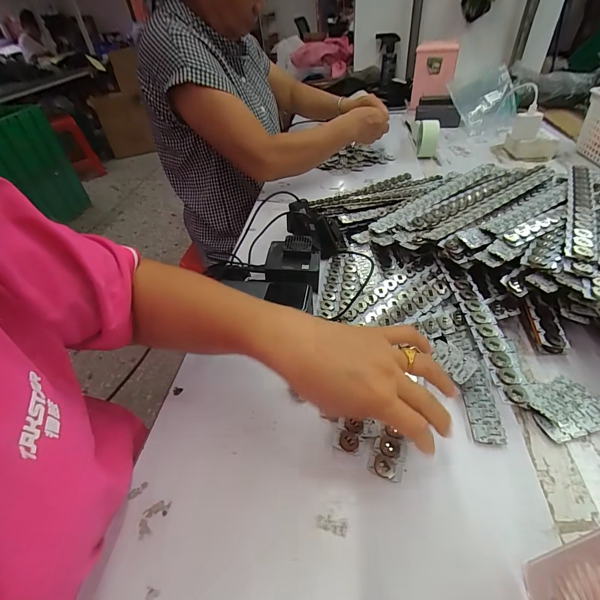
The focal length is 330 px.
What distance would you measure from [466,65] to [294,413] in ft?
3.769

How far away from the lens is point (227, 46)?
2.347ft

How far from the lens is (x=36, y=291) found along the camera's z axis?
8.94 inches

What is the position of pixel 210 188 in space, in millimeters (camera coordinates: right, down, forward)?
(-220, -273, 805)

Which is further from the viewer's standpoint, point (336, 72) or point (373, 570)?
point (336, 72)

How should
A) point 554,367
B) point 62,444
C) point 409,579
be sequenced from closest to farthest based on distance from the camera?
point 62,444 → point 409,579 → point 554,367

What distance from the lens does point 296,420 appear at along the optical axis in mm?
343

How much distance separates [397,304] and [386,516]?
227 mm

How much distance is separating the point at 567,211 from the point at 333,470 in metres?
0.431

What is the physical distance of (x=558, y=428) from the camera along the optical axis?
0.312 metres

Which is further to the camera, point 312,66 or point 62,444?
point 312,66

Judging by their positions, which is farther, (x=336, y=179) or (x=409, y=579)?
(x=336, y=179)

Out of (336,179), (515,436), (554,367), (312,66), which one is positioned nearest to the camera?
(515,436)

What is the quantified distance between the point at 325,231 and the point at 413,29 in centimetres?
103.2

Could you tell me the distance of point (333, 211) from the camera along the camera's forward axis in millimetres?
592

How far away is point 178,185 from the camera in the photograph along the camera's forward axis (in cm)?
82.2

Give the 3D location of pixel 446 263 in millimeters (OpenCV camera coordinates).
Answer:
(196, -49, 441)

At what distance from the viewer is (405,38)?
1112mm

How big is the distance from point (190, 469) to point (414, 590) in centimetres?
20.8

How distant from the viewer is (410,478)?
0.965 ft

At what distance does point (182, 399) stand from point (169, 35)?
26.66 inches

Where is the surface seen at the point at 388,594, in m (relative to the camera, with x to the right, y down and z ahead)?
(0.064, 0.212, 0.238)

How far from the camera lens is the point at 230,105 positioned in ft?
1.957
